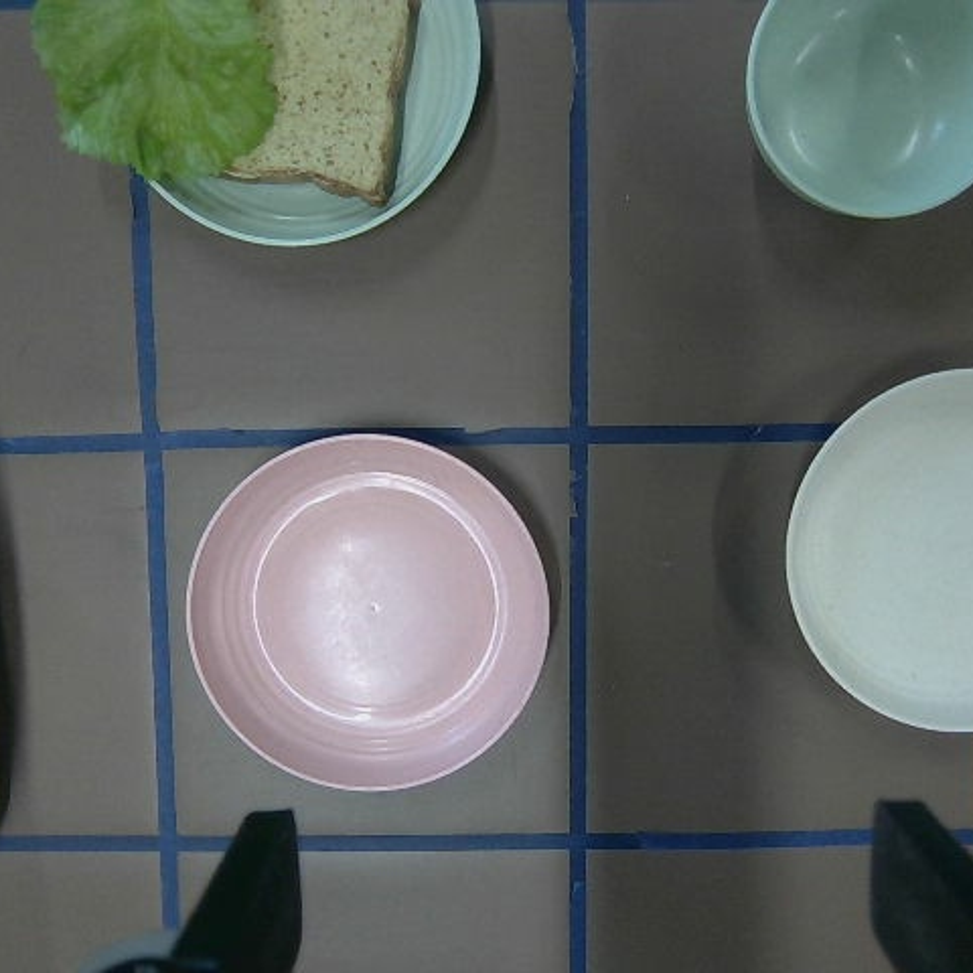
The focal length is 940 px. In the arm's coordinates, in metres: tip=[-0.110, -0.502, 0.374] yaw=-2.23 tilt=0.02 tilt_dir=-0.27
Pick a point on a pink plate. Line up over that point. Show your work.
Pink plate: pixel (367, 599)
Going straight down, the gripper lands at: (533, 531)
Offset right in the image ≈ -0.096 m
Offset up in the image ≈ -0.039 m
Image right, in the arm's axes = (cos(yaw), sin(yaw)) = (cos(-2.23), sin(-2.23)) = (-0.612, -0.790)
Image up, in the arm's axes = (-sin(yaw), cos(yaw)) = (0.790, -0.612)
Move = offset right * image right + offset up * image up = -0.096 * (-0.612, -0.790) + (-0.039) * (0.790, -0.612) = (0.028, 0.100) m
Goal = tip + move = (-0.110, -0.502) + (0.028, 0.100) = (-0.082, -0.402) m
Distance to move = sqrt(0.028^2 + 0.100^2) = 0.104 m
Lined up before moving (within 0.02 m)? 0.104 >= 0.02, so no
